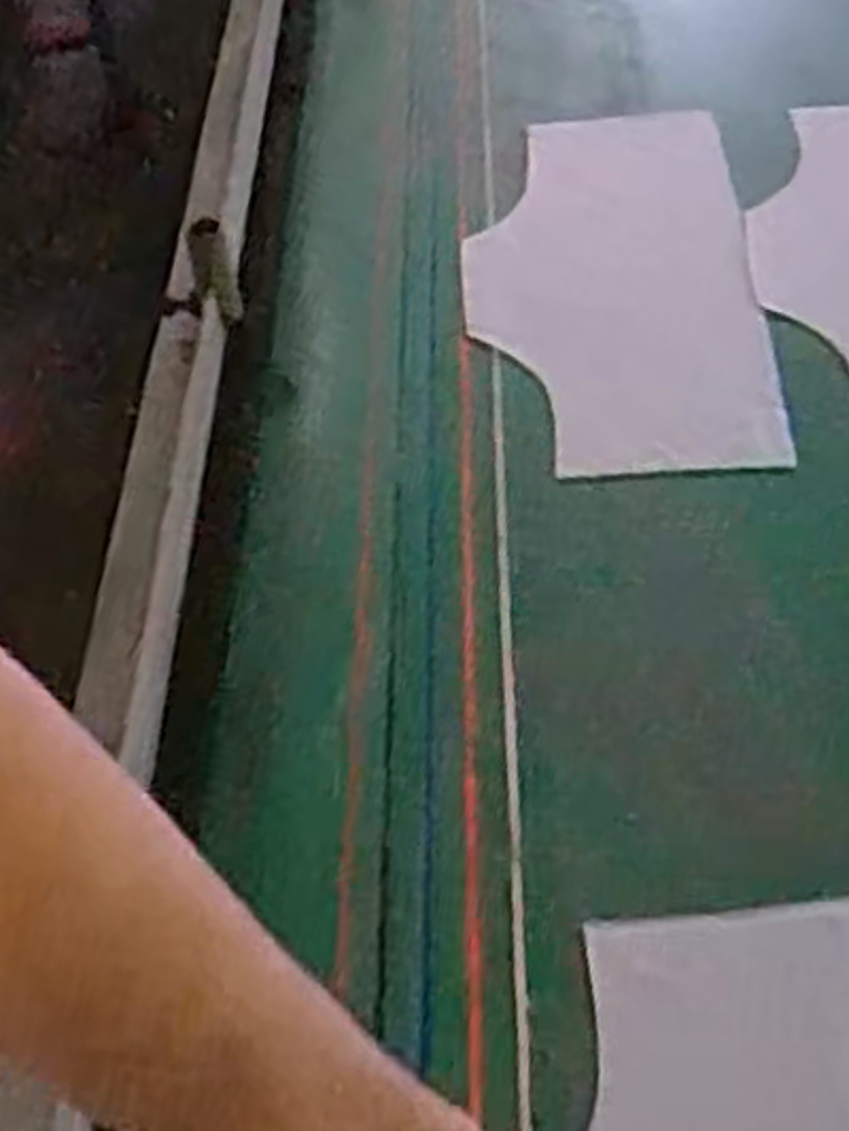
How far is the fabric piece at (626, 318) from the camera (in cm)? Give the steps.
Endpoints: (626, 116), (626, 476)
Actual size ~ 19.6 cm
Size in the image = 476 - 116 = 360 px
Focal length ~ 1410 px
Depth = focal length * actual size / size in the image = 1410 * 19.6 / 360 = 76.8 cm
